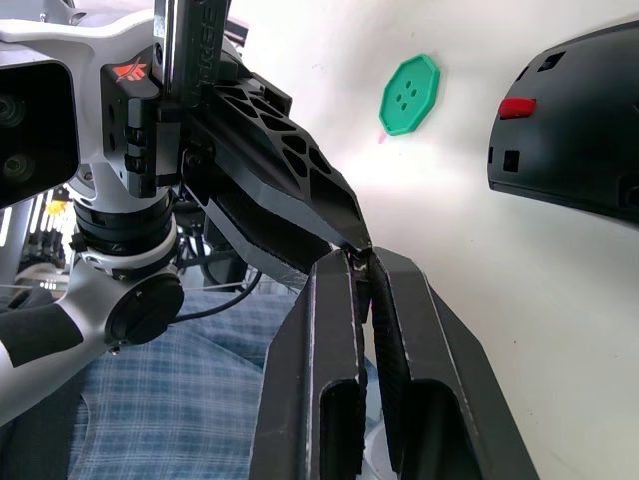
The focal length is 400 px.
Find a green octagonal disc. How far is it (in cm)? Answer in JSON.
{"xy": [408, 93], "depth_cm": 23.4}
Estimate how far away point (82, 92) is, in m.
0.130
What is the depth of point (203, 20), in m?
0.111
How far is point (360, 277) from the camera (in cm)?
9.4
